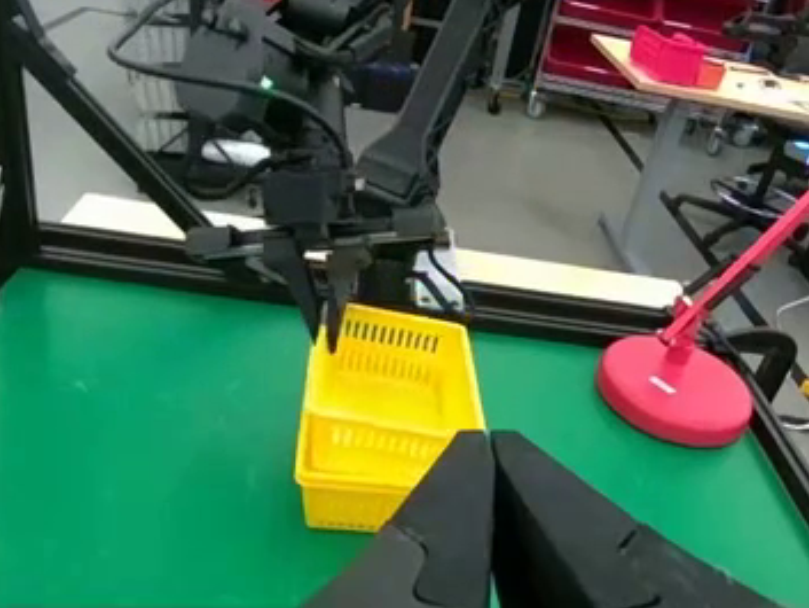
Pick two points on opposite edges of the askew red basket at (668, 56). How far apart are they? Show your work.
True size ≈ 30.8 cm
Opposite edges: (630, 50), (722, 68)
Apparent size = √((722 - 630)² + (68 - 50)²) = 94 px
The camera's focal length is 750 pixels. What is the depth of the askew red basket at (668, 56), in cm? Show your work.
Distance from the camera = focal length × true size / apparent size = 750 × 30.8 / 94 = 245.7 cm
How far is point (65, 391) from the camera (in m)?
0.572
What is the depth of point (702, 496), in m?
0.604
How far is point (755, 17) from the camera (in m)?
2.786
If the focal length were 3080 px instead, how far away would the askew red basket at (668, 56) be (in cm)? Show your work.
Distance from the camera = focal length × true size / apparent size = 3080 × 30.8 / 94 = 1009.2 cm
